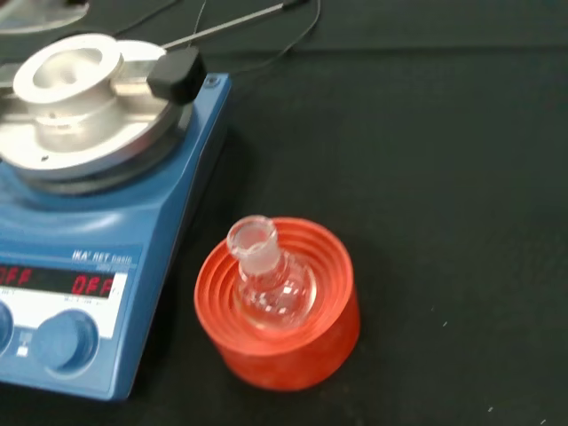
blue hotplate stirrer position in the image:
(x=84, y=204)
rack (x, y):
not in frame
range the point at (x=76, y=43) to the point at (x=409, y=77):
277 mm
